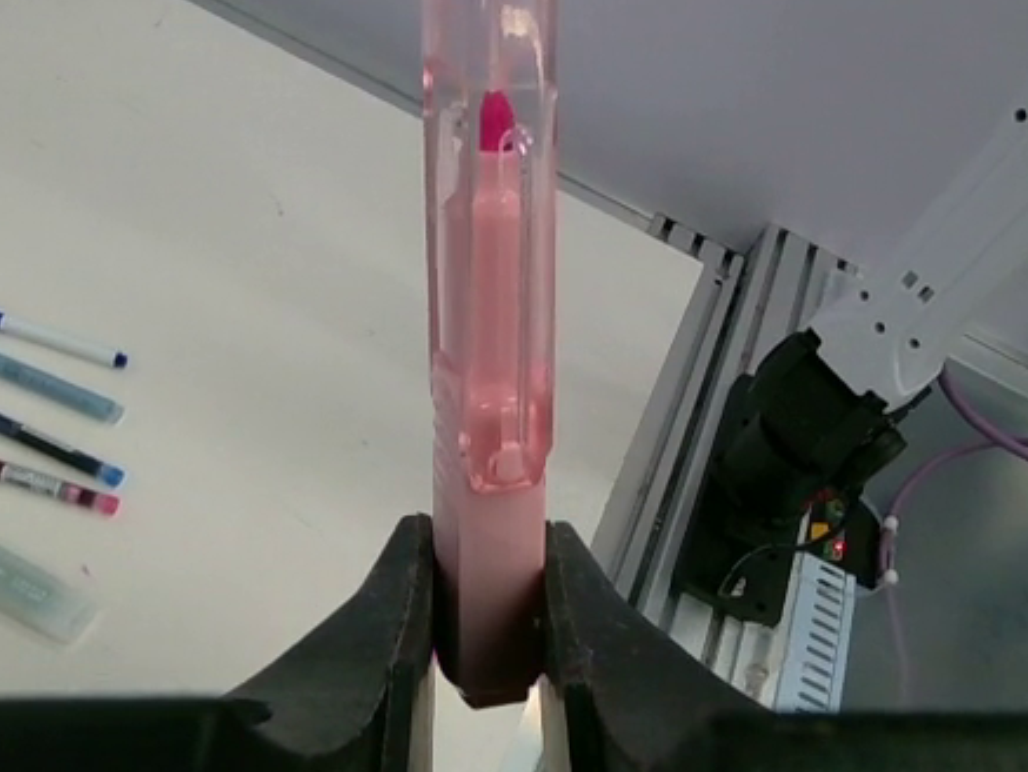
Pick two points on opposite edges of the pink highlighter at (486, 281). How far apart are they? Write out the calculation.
True size ≈ 1.5 cm
Endpoints: (429, 281), (553, 281)
Size in pixels = 553 - 429 = 124 px
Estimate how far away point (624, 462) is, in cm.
60.9
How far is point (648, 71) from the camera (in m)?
0.772
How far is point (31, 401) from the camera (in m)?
0.500
